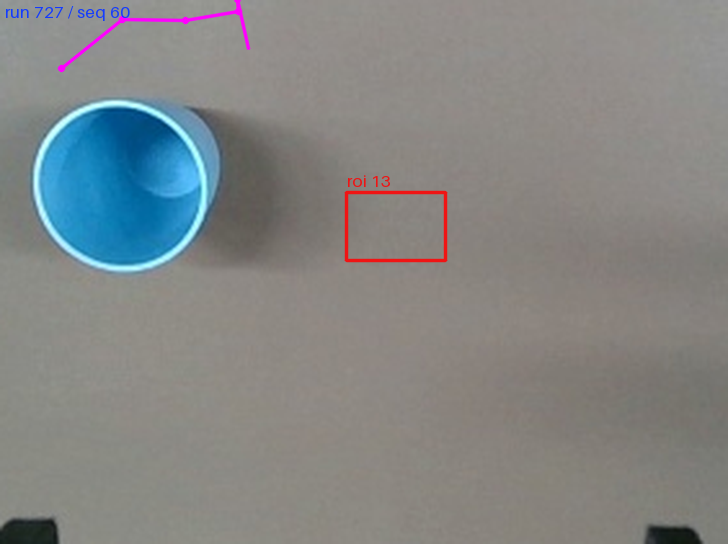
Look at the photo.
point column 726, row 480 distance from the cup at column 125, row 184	39 cm
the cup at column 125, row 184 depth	55 cm
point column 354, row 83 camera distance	55 cm
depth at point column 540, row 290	57 cm
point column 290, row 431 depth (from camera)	60 cm
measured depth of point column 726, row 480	60 cm
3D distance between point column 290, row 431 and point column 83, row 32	26 cm
